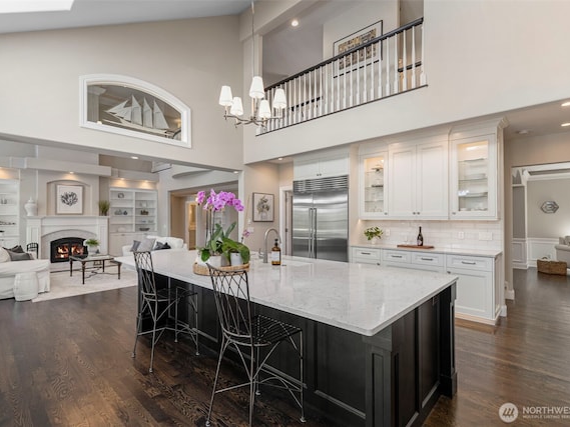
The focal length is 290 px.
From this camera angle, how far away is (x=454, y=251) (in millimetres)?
4098

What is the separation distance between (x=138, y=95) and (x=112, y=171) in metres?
5.57

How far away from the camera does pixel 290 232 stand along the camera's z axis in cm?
697

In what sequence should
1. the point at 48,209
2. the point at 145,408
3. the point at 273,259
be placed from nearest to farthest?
1. the point at 145,408
2. the point at 273,259
3. the point at 48,209

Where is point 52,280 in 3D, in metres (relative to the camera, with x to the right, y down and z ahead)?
(-5.19, 1.50, 6.31)

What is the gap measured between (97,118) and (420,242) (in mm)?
5301

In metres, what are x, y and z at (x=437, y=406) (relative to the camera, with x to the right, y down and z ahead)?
(1.10, 1.40, 2.18)

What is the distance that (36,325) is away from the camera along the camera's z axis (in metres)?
3.64

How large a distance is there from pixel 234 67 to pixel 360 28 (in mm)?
2592

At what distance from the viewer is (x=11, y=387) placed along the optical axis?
2.29 m

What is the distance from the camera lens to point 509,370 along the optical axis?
106 inches

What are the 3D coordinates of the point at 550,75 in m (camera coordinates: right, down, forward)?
(2.73, -1.42, 3.17)

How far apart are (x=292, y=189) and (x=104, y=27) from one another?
14.6ft

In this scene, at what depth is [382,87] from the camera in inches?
188

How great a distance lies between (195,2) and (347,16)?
2.75 meters

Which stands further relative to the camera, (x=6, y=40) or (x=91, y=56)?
(x=91, y=56)

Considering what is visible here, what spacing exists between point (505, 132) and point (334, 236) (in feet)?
9.89

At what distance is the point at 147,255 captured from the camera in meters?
3.00

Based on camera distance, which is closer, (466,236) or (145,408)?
(145,408)

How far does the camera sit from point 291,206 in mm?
7004

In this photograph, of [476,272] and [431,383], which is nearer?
[431,383]

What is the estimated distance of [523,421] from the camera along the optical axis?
2.05 meters

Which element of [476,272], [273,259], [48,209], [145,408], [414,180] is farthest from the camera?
[48,209]
